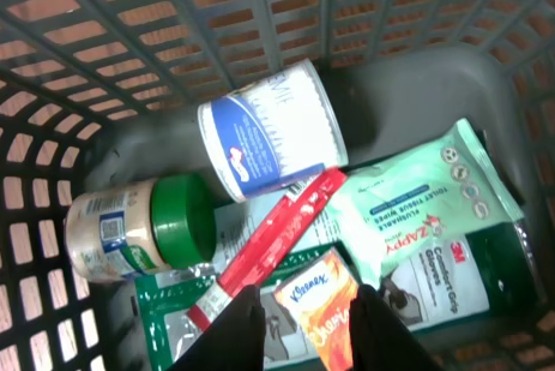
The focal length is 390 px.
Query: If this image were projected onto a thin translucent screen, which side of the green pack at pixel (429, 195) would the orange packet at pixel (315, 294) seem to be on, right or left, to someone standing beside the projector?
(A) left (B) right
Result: (A)
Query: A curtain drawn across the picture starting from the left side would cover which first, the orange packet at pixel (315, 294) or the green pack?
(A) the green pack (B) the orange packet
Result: (B)
